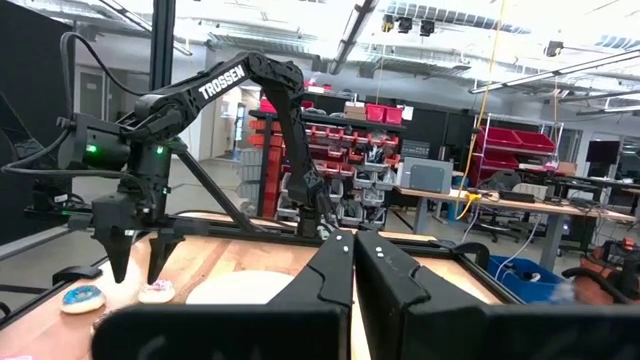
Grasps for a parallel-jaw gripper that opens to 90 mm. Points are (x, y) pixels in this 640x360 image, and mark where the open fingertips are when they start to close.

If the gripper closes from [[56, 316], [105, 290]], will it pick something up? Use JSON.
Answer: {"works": true}

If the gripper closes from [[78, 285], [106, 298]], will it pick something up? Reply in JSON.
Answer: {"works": false, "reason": "slips"}

